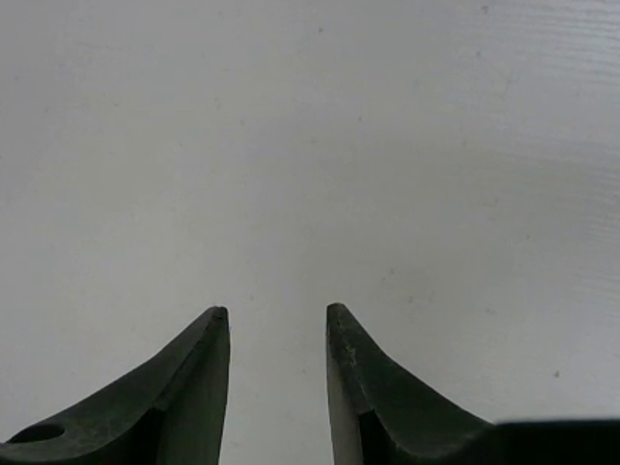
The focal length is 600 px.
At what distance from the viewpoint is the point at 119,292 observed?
42.4 centimetres

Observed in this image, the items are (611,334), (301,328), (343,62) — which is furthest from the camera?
(301,328)

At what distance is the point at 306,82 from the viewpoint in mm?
336

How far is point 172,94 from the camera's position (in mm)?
372

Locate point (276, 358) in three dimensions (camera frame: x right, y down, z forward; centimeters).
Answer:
(-2.2, 8.1, 38.1)

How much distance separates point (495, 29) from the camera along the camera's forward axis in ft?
0.956

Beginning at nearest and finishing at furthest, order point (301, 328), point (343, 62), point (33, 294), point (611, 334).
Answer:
point (611, 334) → point (343, 62) → point (301, 328) → point (33, 294)

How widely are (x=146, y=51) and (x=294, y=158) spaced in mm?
120

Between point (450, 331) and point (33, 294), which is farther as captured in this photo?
point (33, 294)

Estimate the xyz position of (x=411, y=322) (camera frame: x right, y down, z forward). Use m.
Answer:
(0.058, 0.051, 0.339)

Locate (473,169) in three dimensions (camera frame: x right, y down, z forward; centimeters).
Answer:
(8.4, -3.3, 30.9)

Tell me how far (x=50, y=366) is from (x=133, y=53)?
0.850 feet

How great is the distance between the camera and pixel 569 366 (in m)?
0.309

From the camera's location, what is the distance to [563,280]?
30.2 cm

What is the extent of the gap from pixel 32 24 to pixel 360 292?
0.954ft

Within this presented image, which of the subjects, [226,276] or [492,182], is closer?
[492,182]

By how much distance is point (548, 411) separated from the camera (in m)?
0.318

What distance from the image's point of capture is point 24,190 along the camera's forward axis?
0.441 metres

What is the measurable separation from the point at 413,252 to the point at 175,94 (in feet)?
0.579

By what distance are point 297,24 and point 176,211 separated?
142 mm

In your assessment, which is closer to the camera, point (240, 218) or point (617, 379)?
point (617, 379)

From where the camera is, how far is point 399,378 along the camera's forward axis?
9.7cm

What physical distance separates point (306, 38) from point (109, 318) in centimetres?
24.7
